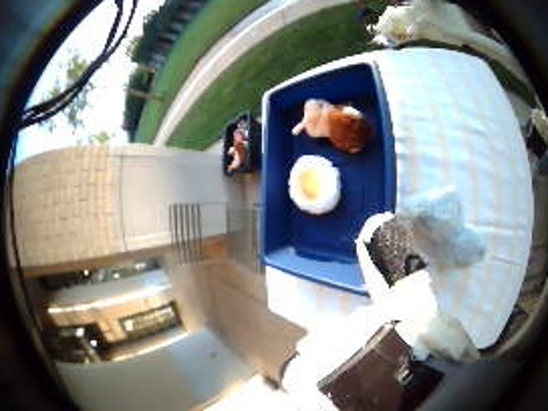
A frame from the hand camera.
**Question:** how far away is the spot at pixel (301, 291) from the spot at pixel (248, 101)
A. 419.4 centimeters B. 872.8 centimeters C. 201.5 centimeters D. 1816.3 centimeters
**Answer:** C. 201.5 centimeters

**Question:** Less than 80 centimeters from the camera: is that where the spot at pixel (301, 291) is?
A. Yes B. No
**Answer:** A. Yes

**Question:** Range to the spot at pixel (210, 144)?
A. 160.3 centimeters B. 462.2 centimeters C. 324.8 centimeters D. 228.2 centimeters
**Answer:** D. 228.2 centimeters

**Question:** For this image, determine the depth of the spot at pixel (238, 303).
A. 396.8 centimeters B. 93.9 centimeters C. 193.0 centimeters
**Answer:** C. 193.0 centimeters

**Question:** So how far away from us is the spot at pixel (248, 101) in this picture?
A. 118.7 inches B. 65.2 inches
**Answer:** B. 65.2 inches

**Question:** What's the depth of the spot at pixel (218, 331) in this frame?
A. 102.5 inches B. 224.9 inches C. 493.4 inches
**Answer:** A. 102.5 inches

